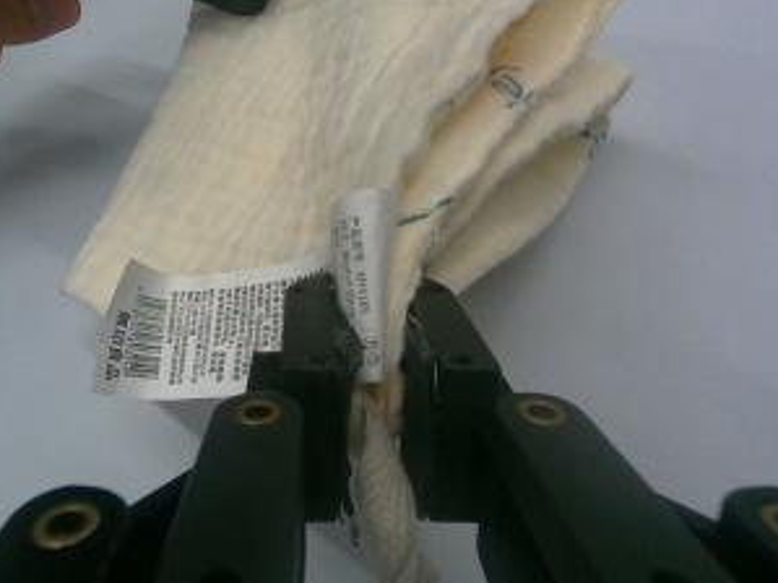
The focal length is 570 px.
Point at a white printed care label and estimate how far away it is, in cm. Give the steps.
Position in the image: (362, 214)
Endpoints: (364, 191), (364, 381)
Size in the image = 381 - 191 = 190 px
Real size ≈ 3.2 cm
Depth = focal length × real size / size in the image = 570 × 3.2 / 190 = 9.6 cm
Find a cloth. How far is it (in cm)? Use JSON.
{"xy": [292, 139], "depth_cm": 15.9}
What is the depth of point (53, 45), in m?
0.315
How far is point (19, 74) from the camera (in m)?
0.311
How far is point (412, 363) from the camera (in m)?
0.086
